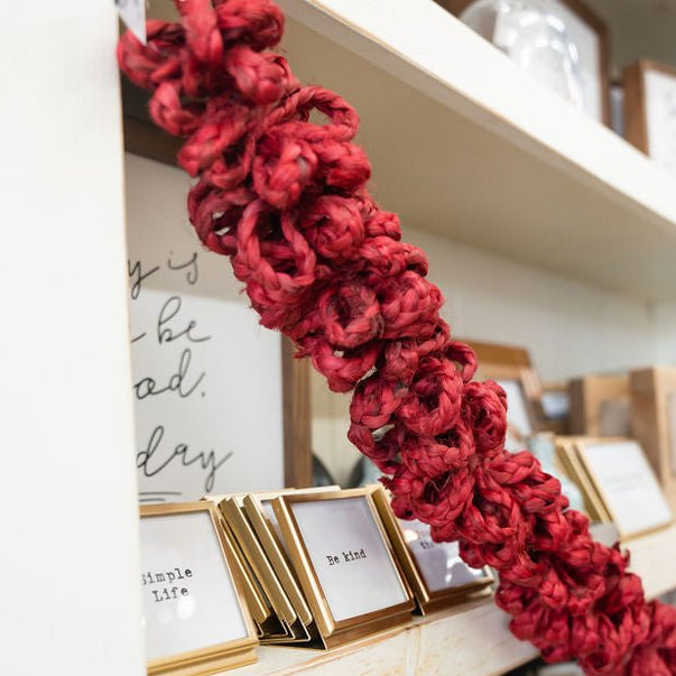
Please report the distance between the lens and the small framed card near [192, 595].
Approx. 620 millimeters
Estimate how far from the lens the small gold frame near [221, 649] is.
Approx. 610 millimeters
